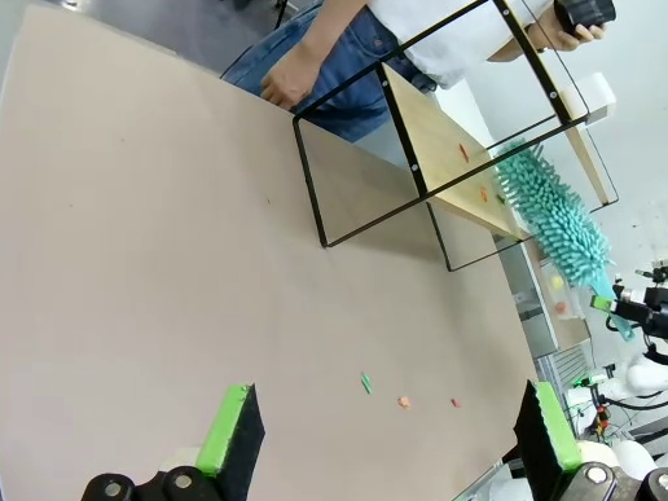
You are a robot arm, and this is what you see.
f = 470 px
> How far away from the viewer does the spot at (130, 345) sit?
It's about 0.350m away.
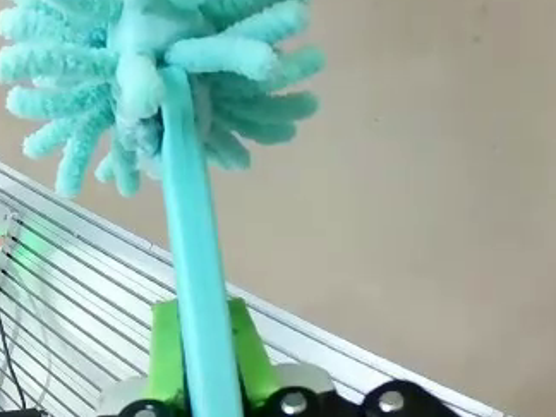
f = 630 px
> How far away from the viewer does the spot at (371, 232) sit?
It's about 0.553m away.
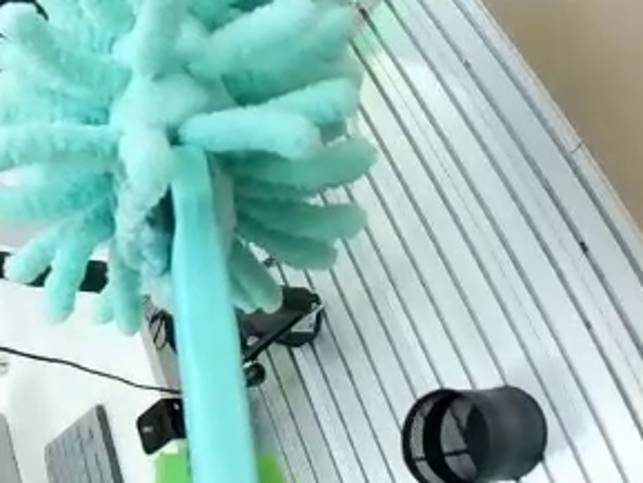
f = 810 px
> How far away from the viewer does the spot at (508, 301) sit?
It's about 0.636m away.
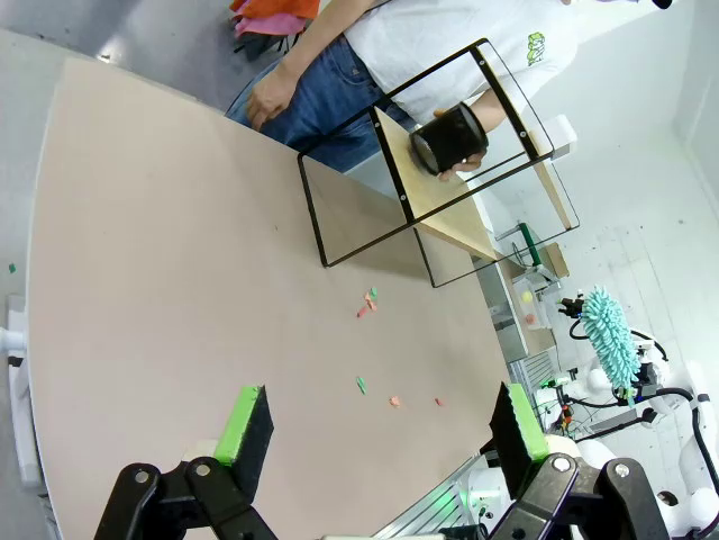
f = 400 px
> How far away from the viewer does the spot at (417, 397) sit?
It's about 0.722m away.
